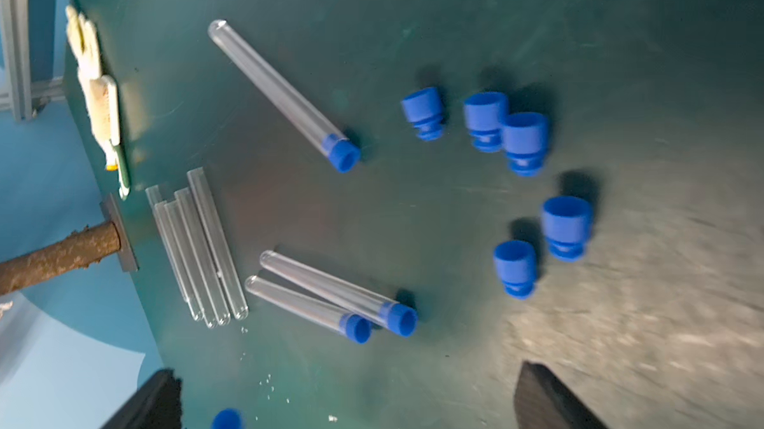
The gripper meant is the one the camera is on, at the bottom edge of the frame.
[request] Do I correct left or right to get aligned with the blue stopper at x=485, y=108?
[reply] right
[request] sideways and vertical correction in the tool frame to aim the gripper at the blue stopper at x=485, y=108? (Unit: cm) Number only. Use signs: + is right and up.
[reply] [5, 3]
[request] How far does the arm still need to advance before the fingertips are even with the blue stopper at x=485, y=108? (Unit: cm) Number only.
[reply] 9
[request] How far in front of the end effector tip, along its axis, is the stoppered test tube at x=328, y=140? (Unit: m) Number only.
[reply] 0.16
